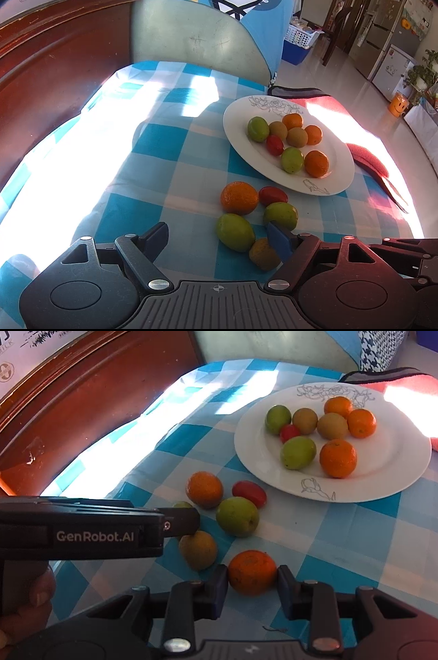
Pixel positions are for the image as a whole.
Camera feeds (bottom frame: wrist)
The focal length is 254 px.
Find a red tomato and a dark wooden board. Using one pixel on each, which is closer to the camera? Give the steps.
Red tomato: at (249, 492), depth ≈ 20.2 cm
Dark wooden board: at (84, 412), depth ≈ 30.2 cm
Compare the depths: 20.2 < 30.2
Closer to the camera: red tomato
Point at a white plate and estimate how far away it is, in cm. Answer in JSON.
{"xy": [255, 459], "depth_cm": 22.8}
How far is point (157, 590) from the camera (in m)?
0.186
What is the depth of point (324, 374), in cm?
34.3
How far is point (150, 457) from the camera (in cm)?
29.3
